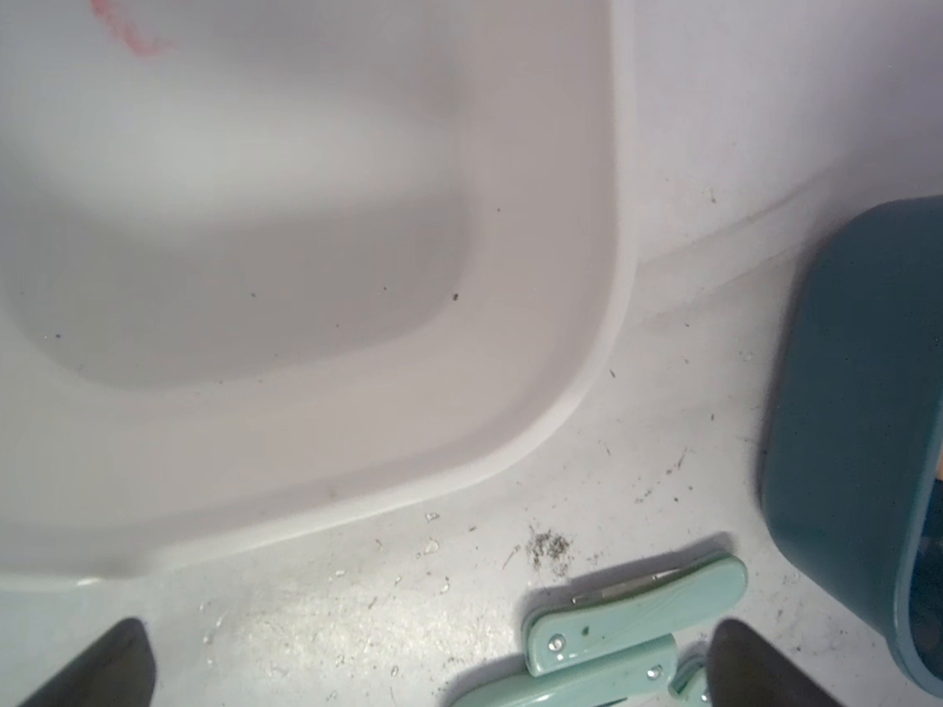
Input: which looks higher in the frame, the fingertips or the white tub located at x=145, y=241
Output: The white tub located at x=145, y=241
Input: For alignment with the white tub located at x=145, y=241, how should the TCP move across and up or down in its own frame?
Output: 8.0 centimeters left; 4.1 centimeters up
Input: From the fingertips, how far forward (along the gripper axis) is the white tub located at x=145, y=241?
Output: Around 8.6 centimeters
